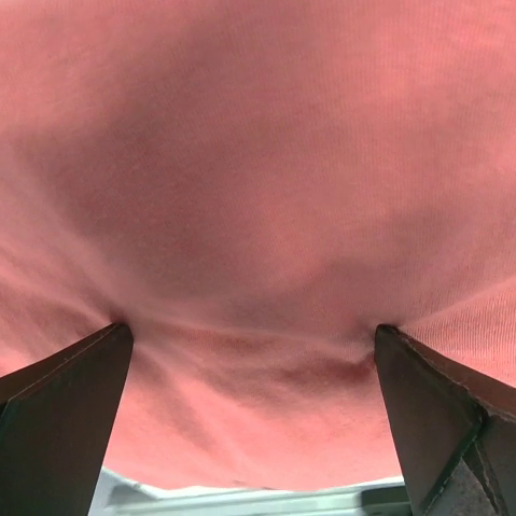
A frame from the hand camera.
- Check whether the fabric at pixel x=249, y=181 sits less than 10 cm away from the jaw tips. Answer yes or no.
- yes
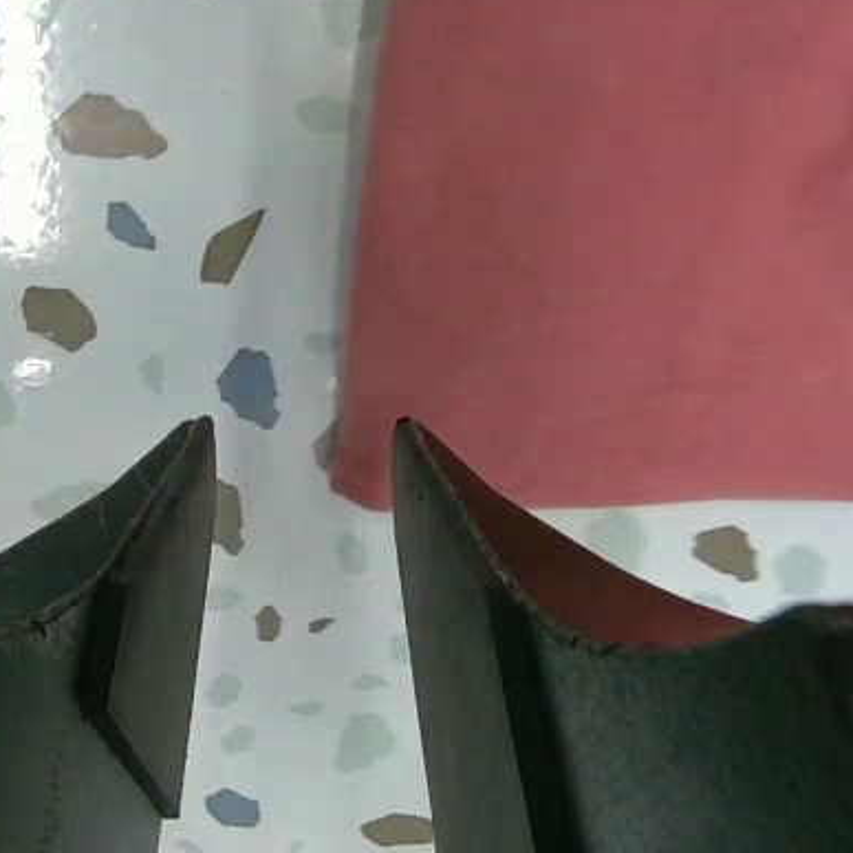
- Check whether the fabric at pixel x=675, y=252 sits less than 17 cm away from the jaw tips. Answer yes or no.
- yes
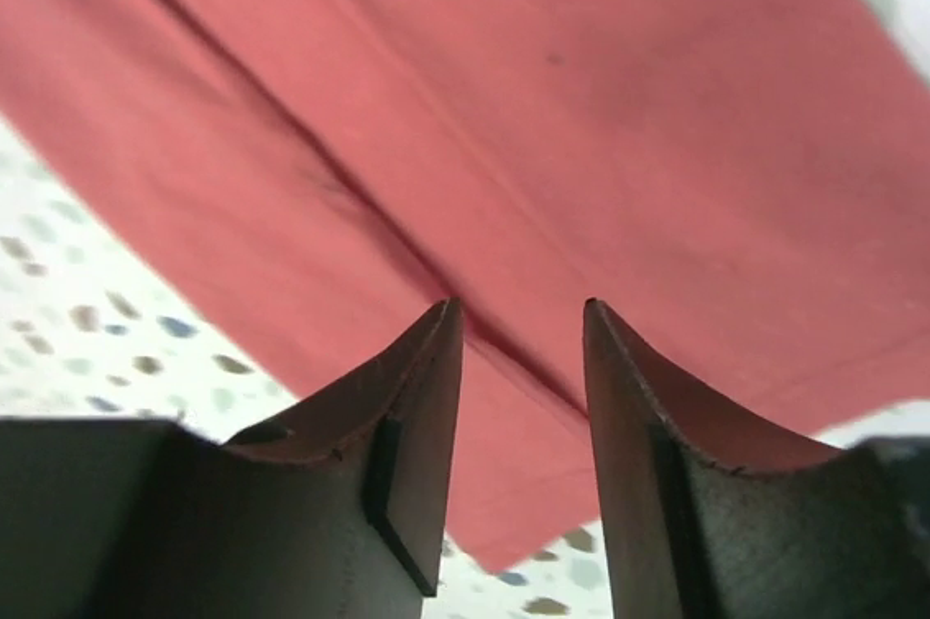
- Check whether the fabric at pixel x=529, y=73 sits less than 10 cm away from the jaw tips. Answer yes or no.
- yes
